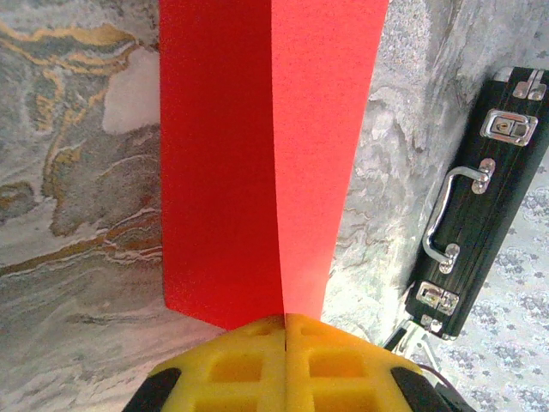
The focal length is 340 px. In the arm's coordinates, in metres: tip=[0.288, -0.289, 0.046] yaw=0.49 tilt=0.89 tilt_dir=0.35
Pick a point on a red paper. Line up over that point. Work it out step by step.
Red paper: pixel (266, 81)
Spot straight below the gripper: (205, 279)
Error right in the picture ≈ 0.008 m
Error up in the picture ≈ 0.065 m
Picture right, in the arm's axes = (cos(yaw), sin(yaw)) = (cos(0.49), sin(0.49)) = (0.882, 0.471)
Picture up, in the arm's axes = (-sin(yaw), cos(yaw)) = (-0.471, 0.882)
Move = error right × picture right + error up × picture up = 0.008 × (0.882, 0.471) + 0.065 × (-0.471, 0.882) = (-0.024, 0.061) m
Goal = tip + move = (0.288, -0.289) + (-0.024, 0.061) = (0.264, -0.228) m
Distance to move = √((-0.024)² + 0.061²) = 0.066 m
Already lined up (within 0.02 m)? 0.066 ≥ 0.02, so no
